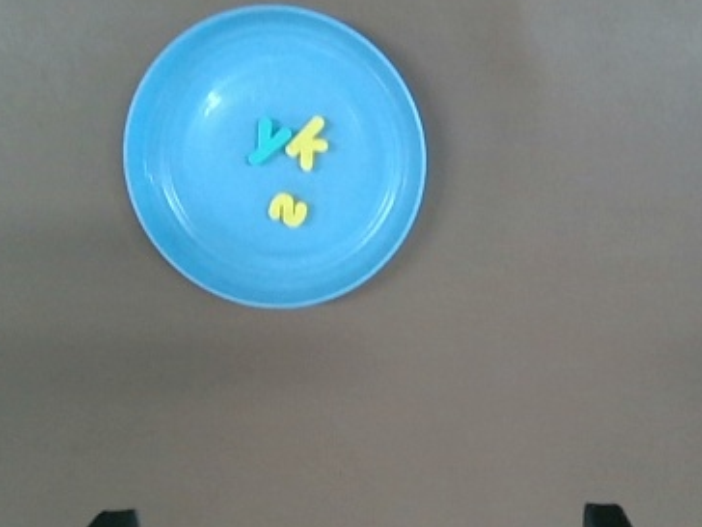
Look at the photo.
The camera sees the blue plate at a depth of 496 mm.
Side to side, the width of the blue plate is about 196 mm.
